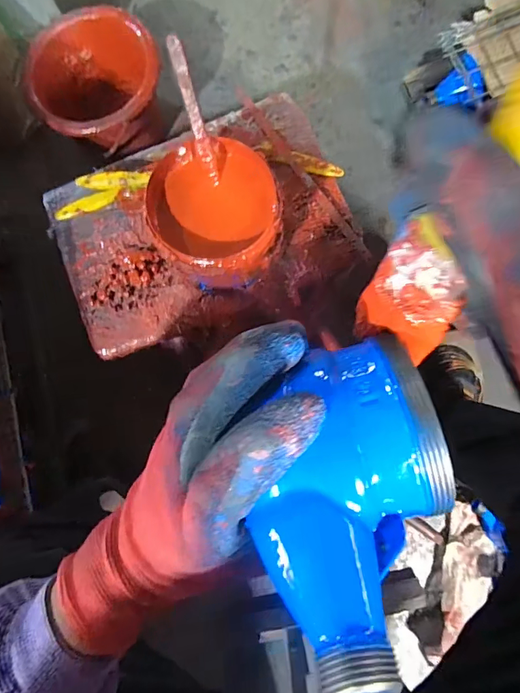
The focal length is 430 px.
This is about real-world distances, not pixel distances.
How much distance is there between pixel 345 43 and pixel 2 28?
618 mm

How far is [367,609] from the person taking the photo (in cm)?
13.9

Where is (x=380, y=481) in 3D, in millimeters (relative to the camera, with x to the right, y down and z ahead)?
(42, 47, 149)

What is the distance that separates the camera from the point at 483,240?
12.0cm

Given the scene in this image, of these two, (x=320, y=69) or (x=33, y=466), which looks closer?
(x=33, y=466)

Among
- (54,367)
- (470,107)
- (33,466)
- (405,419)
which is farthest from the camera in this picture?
(54,367)

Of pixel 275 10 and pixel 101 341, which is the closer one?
pixel 101 341

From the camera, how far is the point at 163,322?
1.854ft

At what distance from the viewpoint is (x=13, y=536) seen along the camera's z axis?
587 millimetres

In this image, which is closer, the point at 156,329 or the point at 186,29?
the point at 156,329

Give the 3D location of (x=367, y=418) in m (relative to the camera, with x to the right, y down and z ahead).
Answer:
(0.039, 0.026, 0.153)

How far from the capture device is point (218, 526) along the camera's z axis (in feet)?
0.508

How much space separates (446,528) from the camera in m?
0.666

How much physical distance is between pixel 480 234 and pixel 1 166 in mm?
939

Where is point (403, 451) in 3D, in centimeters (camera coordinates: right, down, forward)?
(5.0, 3.7, 14.9)

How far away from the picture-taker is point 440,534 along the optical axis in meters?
0.665

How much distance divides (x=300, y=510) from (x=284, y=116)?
0.598 m

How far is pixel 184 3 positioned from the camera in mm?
863

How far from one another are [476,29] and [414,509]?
69.2 cm

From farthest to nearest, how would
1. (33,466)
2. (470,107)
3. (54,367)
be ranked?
(54,367), (33,466), (470,107)

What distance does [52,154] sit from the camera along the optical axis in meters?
0.886

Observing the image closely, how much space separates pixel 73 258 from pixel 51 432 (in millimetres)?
309

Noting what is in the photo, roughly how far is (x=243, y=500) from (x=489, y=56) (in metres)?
0.686
